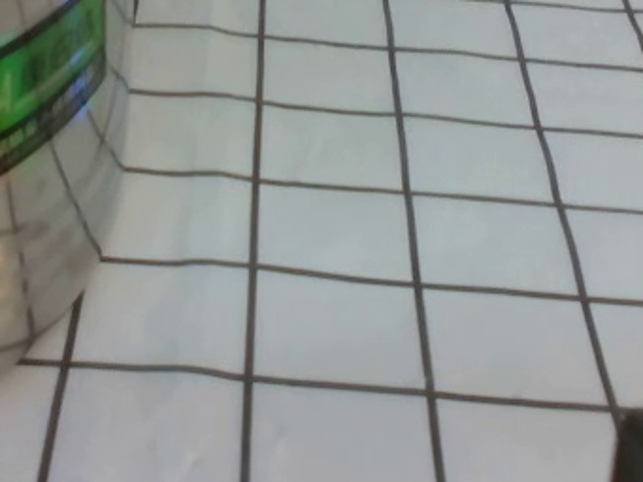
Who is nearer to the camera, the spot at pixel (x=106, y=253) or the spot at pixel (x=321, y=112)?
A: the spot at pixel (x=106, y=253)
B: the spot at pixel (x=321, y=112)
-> A: the spot at pixel (x=106, y=253)
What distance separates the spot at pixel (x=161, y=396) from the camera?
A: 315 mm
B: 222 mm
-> A: 315 mm
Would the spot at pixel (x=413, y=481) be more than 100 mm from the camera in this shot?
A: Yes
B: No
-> A: Yes
